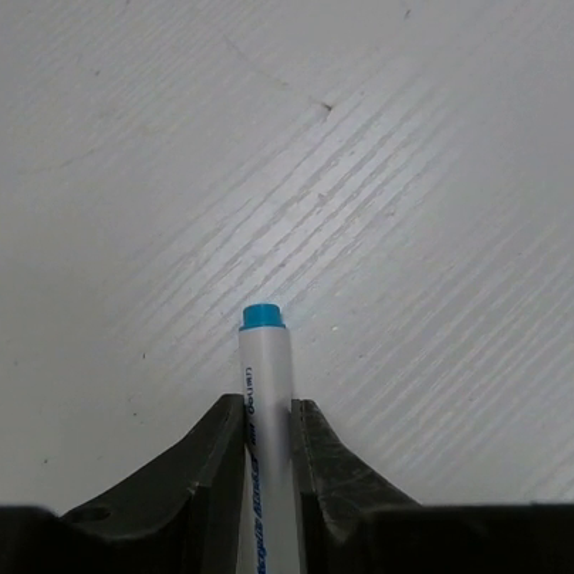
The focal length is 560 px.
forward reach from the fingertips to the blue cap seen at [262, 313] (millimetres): 22
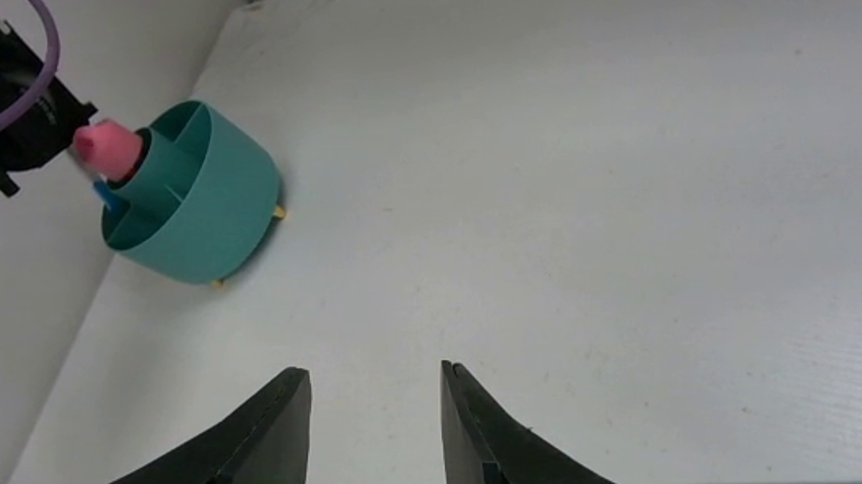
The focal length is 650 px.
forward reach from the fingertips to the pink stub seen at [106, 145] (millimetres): 324
